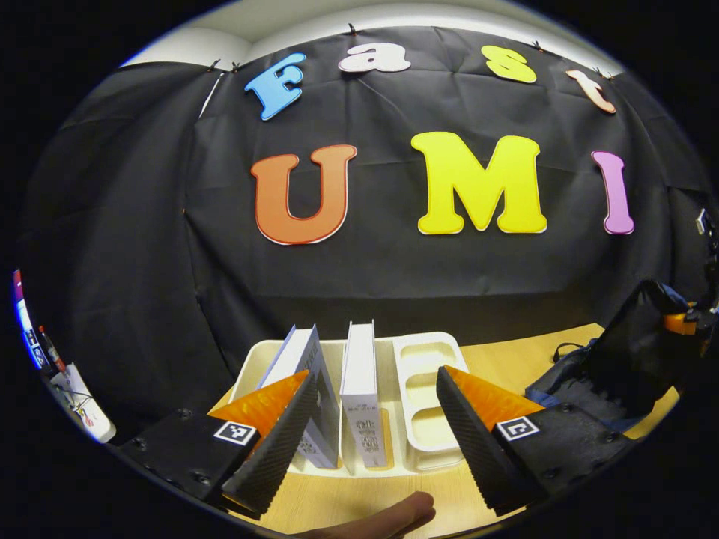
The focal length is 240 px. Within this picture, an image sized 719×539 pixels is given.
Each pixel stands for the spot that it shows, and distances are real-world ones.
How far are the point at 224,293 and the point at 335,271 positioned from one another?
381mm

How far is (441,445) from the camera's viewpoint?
0.183m

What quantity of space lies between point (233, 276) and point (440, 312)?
1.931 ft

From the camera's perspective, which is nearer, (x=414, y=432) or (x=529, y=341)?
(x=414, y=432)

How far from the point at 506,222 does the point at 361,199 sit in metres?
0.362

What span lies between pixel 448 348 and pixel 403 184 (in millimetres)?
423

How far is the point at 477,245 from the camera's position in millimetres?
517

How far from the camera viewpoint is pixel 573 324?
0.499 meters

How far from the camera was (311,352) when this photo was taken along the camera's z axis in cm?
27.4

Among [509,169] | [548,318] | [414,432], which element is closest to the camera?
[414,432]

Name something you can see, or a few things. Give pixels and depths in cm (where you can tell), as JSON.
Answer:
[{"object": "schoolbag", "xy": [616, 359]}, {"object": "cream bookshelf", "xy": [425, 389], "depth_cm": 27.1}]

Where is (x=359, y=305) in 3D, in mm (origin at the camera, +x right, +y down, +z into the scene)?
(-1, 102, 591)

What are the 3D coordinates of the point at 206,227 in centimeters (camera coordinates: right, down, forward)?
(-46.3, -14.5, 59.8)

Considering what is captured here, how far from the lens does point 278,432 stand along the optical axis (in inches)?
2.83

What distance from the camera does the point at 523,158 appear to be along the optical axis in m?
0.425

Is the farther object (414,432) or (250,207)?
(250,207)

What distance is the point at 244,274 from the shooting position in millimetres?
621

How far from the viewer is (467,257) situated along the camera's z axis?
52.7 centimetres
